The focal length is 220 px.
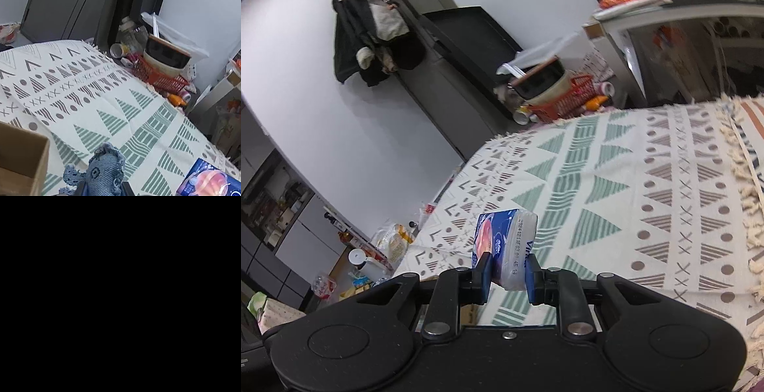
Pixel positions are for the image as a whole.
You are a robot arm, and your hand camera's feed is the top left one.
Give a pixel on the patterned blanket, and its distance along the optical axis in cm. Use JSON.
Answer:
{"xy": [78, 92], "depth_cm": 49.6}

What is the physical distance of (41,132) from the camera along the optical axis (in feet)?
1.141

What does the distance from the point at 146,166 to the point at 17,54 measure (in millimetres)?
412

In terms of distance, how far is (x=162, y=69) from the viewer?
66.8 cm

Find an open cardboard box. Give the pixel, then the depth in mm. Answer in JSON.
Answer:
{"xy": [14, 132], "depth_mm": 243}

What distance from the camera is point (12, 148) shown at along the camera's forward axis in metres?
0.254

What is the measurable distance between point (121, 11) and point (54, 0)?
0.776 m

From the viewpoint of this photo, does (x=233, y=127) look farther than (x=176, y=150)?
Yes

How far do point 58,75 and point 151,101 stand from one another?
269mm

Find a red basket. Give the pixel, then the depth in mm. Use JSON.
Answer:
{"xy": [161, 75], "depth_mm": 681}

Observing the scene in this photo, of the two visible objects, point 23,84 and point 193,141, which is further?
point 193,141

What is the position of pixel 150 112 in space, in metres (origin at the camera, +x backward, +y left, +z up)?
(-0.574, -0.079, -0.037)

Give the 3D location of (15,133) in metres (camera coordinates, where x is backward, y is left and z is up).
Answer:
(-0.243, 0.130, -0.040)

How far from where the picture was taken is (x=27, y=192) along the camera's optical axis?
26.1 centimetres

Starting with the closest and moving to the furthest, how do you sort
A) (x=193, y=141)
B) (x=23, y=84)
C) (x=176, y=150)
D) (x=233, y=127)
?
(x=23, y=84)
(x=176, y=150)
(x=193, y=141)
(x=233, y=127)

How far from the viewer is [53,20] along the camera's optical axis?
4.517 ft

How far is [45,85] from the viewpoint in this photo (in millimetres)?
470

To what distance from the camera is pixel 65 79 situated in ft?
1.678

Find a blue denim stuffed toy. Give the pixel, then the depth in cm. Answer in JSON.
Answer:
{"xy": [104, 185], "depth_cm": 12.3}

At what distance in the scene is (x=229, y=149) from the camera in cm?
88.7

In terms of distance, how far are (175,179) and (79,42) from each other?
0.536m
